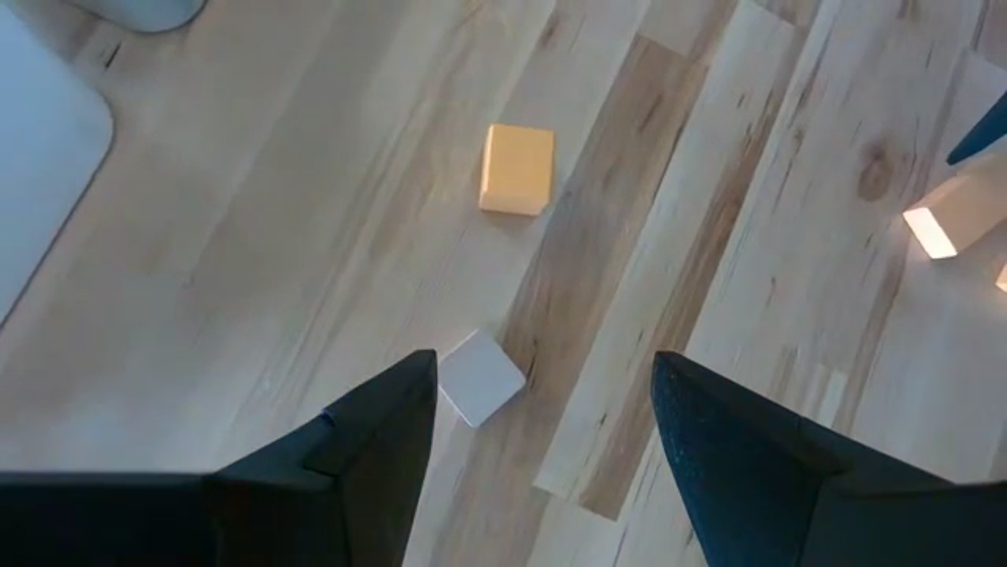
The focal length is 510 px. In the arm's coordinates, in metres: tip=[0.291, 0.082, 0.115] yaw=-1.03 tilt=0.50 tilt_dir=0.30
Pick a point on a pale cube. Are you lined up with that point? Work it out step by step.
Pale cube: at (479, 378)
Going straight down, the gripper lands at: (502, 368)
Gap right in the picture ≈ -0.009 m
Gap up in the picture ≈ -0.004 m
Picture right, in the arm's axes = (cos(yaw), sin(yaw)) = (cos(-1.03), sin(-1.03)) = (0.515, -0.857)
Picture up, in the arm's axes = (-sin(yaw), cos(yaw)) = (0.857, 0.515)
Move = gap right × picture right + gap up × picture up = -0.009 × (0.515, -0.857) + (-0.004) × (0.857, 0.515) = (-0.008, 0.006) m
Goal = tip + move = (0.291, 0.082) + (-0.008, 0.006) = (0.283, 0.088) m
Length of the move = √((-0.008)² + 0.006²) = 0.010 m
Lined up (within 0.02 m)? 0.010 < 0.02, so yes
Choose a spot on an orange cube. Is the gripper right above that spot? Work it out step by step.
Orange cube: at (516, 167)
Going straight down, the gripper lands at: (502, 368)
Gap right in the picture ≈ 0.006 m
Gap up in the picture ≈ 0.084 m
Picture right, in the arm's axes = (cos(yaw), sin(yaw)) = (cos(-1.03), sin(-1.03)) = (0.515, -0.857)
Picture up, in the arm's axes = (-sin(yaw), cos(yaw)) = (0.857, 0.515)
Move = gap right × picture right + gap up × picture up = 0.006 × (0.515, -0.857) + 0.084 × (0.857, 0.515) = (0.075, 0.038) m
Goal = tip + move = (0.291, 0.082) + (0.075, 0.038) = (0.366, 0.120) m
Length of the move = √(0.075² + 0.038²) = 0.084 m
Lined up (within 0.02 m)? 0.084 ≥ 0.02, so no
